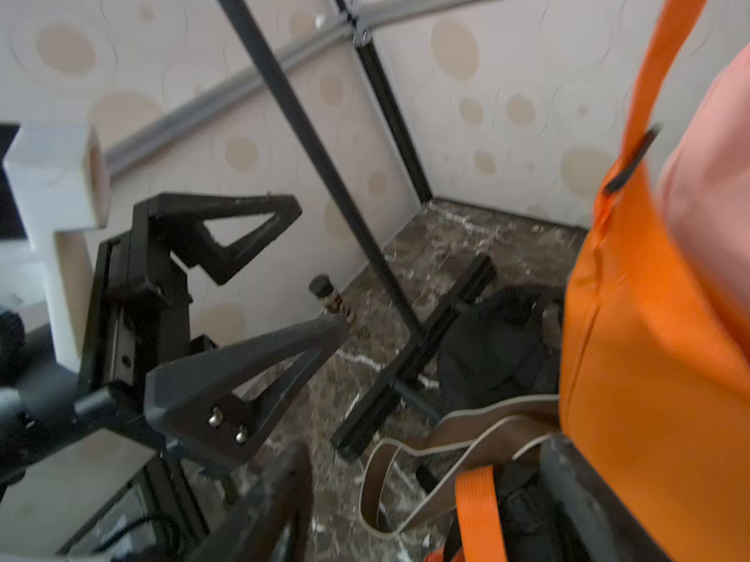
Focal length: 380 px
In which lateral direction, left or right, does the orange strap seen at column 476, row 494 sit relative to the gripper? That's right.
How much more must the gripper move forward for its fingers to be level with the orange strap seen at column 476, row 494? Round it. Something like 0.16 m.
Does the hand have to go higher or lower in its camera image to point at the orange strap seen at column 476, row 494? Head down to aim at the orange strap seen at column 476, row 494.
